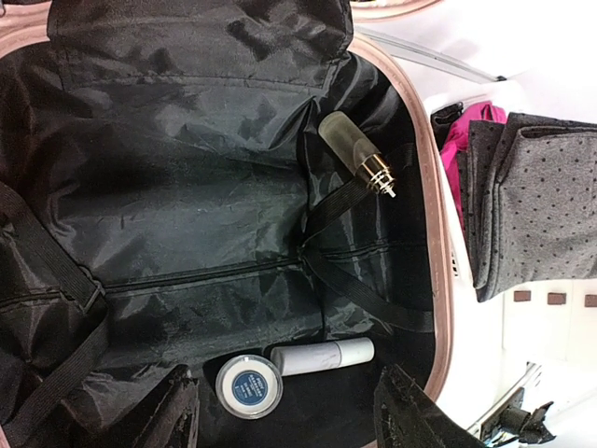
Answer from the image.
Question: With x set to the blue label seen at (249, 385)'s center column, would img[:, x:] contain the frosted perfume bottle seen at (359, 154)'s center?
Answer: yes

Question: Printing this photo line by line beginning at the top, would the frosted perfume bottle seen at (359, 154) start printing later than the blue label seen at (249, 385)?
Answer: no

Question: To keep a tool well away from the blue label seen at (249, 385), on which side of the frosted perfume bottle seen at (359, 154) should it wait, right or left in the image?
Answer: right

